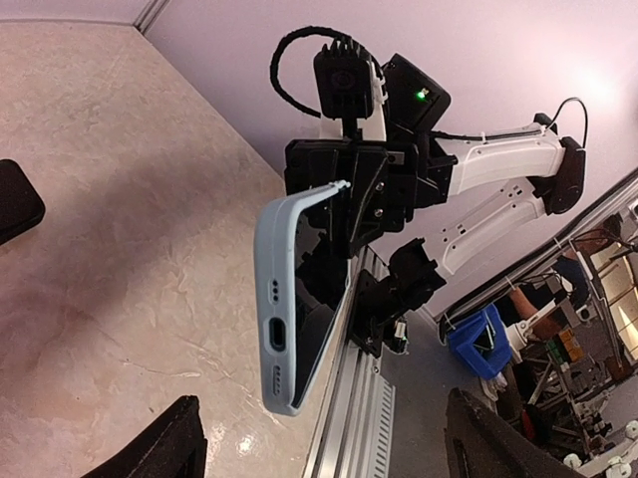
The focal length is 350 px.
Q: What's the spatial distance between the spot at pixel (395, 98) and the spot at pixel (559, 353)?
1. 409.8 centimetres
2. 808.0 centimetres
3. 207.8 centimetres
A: 1
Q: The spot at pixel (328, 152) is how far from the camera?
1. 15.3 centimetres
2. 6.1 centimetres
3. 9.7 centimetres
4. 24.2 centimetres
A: 4
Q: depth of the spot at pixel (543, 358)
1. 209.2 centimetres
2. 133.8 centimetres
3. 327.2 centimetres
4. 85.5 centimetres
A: 3
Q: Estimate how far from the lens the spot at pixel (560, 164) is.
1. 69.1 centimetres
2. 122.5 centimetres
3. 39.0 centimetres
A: 3
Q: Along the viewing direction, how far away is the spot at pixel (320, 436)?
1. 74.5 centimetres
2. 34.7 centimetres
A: 2
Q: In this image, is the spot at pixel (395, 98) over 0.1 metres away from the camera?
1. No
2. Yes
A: 2
